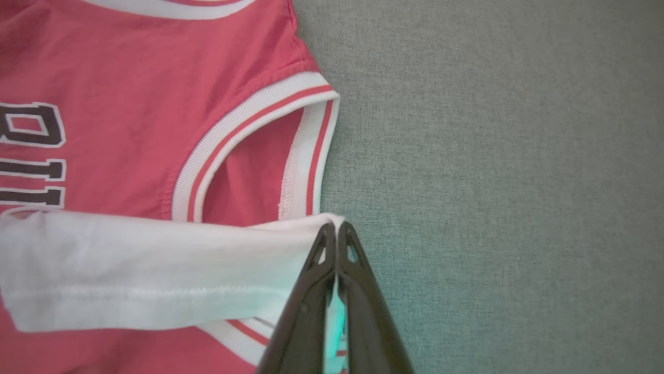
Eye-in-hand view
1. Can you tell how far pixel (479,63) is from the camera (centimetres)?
Close to 17.8 cm.
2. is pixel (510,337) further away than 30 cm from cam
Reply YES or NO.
NO
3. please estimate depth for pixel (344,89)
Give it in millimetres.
The depth is 169 mm.
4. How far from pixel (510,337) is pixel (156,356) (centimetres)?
Around 19.5 cm.
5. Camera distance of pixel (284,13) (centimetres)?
Roughly 15.1 cm.
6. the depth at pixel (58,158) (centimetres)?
Close to 14.0 cm.
